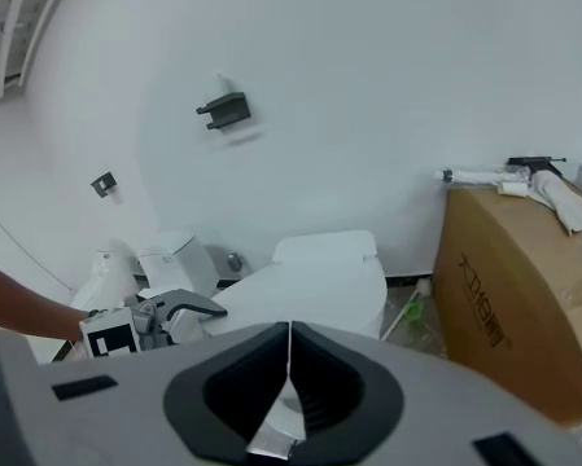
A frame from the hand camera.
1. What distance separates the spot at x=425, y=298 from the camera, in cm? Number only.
93.2
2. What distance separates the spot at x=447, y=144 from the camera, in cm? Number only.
58.0
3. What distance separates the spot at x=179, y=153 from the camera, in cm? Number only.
85.0
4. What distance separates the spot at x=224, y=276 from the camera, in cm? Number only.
136.0
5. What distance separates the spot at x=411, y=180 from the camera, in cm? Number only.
70.0
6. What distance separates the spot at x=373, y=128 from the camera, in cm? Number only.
62.6
